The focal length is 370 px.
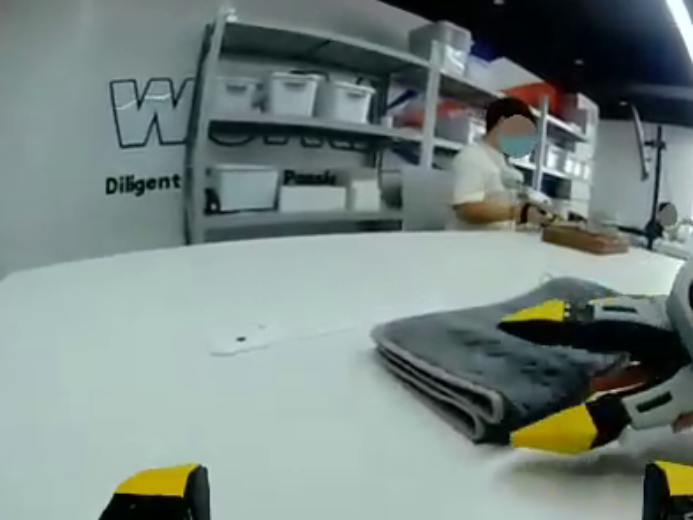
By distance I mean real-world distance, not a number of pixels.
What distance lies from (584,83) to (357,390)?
5.617 m

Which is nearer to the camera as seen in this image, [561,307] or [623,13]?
[561,307]

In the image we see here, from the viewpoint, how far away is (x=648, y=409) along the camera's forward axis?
0.145m

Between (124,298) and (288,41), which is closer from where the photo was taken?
(124,298)

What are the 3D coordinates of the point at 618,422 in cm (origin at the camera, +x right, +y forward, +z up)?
(14.2, 14.6, -8.5)

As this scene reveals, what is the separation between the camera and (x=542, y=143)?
3.227 meters

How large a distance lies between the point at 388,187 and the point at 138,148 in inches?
75.23

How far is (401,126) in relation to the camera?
2.892 m

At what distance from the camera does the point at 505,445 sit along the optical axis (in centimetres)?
19.2

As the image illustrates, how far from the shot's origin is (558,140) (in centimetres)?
430.9

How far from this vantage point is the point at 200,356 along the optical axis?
309 mm

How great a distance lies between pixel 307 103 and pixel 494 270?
1686 mm

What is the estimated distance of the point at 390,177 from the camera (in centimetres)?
293.5

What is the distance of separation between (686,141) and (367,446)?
266.09 inches

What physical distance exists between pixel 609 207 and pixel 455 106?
11.706 ft

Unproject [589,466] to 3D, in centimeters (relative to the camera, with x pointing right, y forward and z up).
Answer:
(13.9, 16.0, -12.1)

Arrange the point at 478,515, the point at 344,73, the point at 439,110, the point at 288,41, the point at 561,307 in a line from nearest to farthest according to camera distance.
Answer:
the point at 478,515 < the point at 561,307 < the point at 288,41 < the point at 344,73 < the point at 439,110

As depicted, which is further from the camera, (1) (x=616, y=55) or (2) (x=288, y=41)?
(1) (x=616, y=55)

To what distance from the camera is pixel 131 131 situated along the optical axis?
2064 mm

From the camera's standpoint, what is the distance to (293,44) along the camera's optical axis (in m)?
2.155

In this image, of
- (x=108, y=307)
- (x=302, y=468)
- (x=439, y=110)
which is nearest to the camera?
(x=302, y=468)

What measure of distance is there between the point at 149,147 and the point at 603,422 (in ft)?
8.619

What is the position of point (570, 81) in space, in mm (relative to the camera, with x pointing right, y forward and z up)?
(2919, 4101, 2619)
